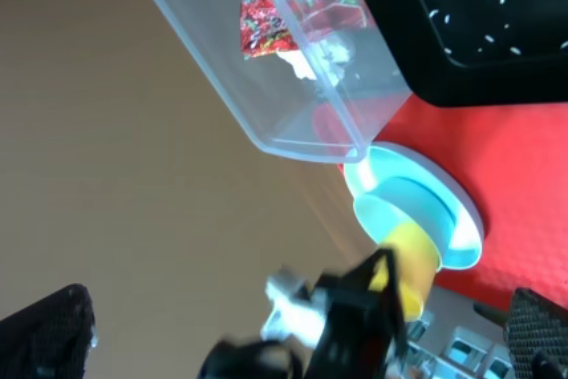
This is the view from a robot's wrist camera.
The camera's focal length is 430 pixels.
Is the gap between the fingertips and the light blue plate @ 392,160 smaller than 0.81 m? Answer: yes
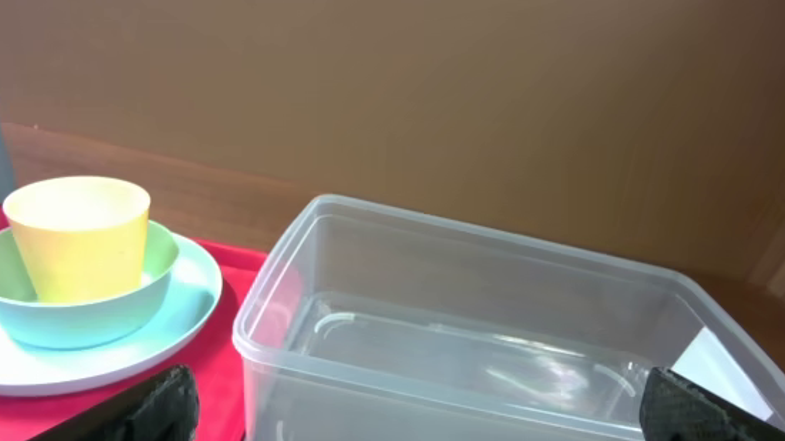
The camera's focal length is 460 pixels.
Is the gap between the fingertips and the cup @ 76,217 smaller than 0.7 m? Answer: yes
